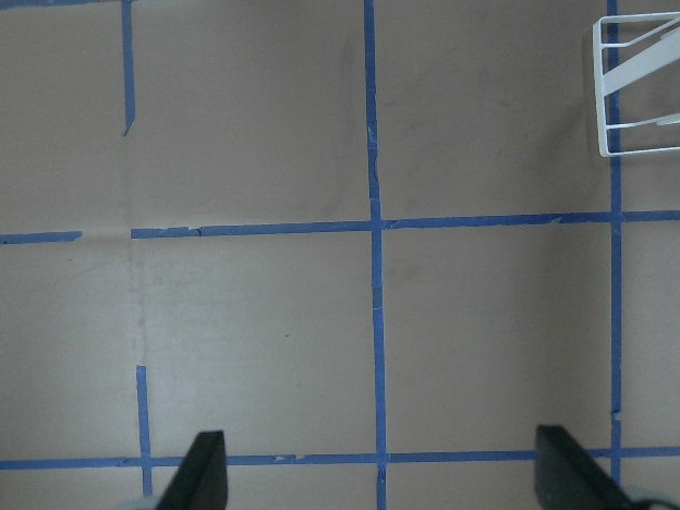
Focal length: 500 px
Guess how far point (160, 45) is from the lens. Give it in centimeters. Digits only.
Answer: 50.5
Would point (621, 300) be more than 30 cm from the camera in this shot?
Answer: yes
At what distance from the camera does point (460, 318) appear? Give it in centimeters. Digits only.
Answer: 50.9
Give me the depth of point (129, 415). Give it in centimeters. Digits only.
Answer: 52.5
What's the depth to point (72, 256)? Give it in centimeters. Digits only.
Answer: 51.9
How far away from the viewer does point (10, 385) sit? Give it in centimeters. Digits only.
Answer: 52.8
Does point (384, 201) lie beyond 26 cm of the camera?
Answer: yes
